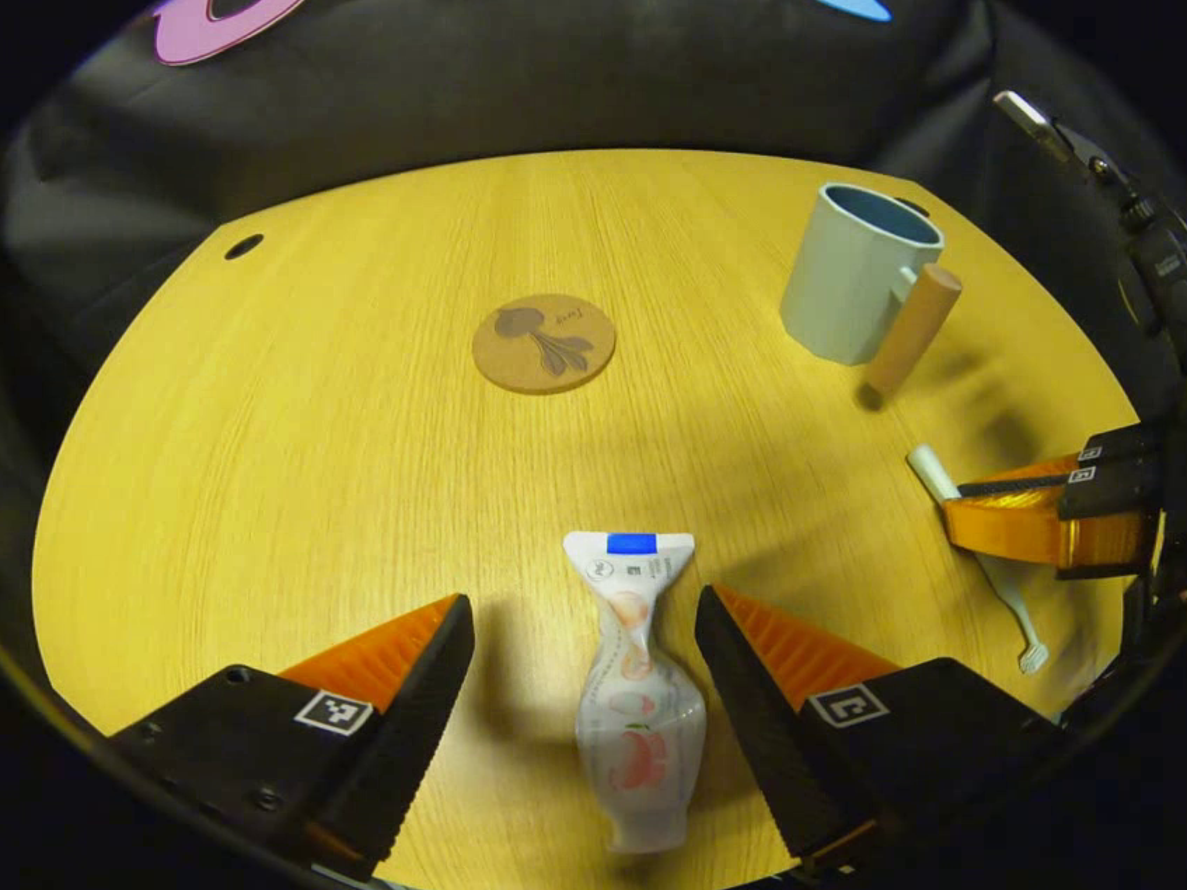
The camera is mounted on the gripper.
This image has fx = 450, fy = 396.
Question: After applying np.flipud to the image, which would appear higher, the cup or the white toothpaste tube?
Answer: The white toothpaste tube

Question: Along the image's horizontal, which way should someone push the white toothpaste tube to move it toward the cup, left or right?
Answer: Right

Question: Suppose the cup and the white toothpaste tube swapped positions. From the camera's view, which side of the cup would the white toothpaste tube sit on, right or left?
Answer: Right

